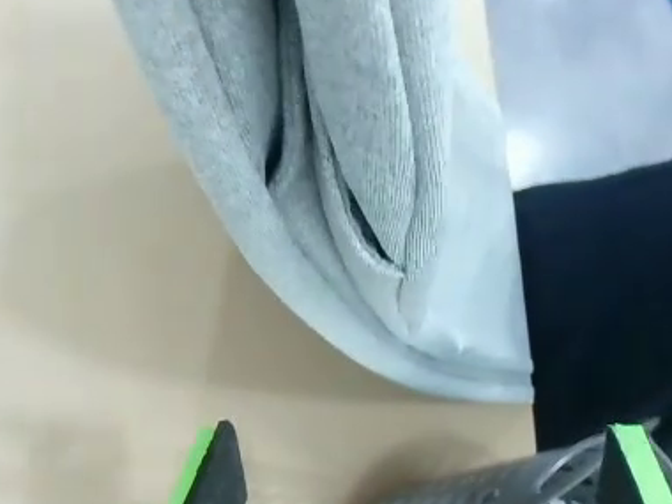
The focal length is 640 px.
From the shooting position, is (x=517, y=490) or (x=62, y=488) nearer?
(x=517, y=490)

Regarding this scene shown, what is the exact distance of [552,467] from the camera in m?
0.29

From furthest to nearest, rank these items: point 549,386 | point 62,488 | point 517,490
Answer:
1. point 549,386
2. point 62,488
3. point 517,490

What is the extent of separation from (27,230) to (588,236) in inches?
18.30

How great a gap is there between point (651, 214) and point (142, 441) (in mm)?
437

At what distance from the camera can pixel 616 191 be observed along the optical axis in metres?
0.55

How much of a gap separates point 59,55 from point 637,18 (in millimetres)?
2774

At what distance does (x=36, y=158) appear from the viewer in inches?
16.48

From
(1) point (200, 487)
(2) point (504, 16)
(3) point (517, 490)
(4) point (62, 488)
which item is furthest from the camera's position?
(2) point (504, 16)

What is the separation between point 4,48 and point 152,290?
218 mm

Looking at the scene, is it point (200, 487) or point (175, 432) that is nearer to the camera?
point (200, 487)

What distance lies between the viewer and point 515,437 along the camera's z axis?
53.9 centimetres

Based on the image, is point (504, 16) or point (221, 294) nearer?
point (221, 294)

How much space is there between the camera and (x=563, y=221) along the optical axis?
585 mm

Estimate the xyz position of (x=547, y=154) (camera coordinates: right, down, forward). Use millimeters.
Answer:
(677, -318, 1972)

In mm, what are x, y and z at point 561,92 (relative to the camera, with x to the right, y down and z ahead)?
(783, -567, 2106)

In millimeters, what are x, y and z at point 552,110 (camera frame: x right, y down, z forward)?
(728, -487, 2053)

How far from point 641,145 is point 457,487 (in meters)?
2.26

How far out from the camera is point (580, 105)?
2.14m

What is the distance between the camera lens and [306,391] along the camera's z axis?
0.47 m

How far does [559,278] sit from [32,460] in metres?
0.47

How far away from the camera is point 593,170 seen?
2.07 metres

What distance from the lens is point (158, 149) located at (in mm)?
464
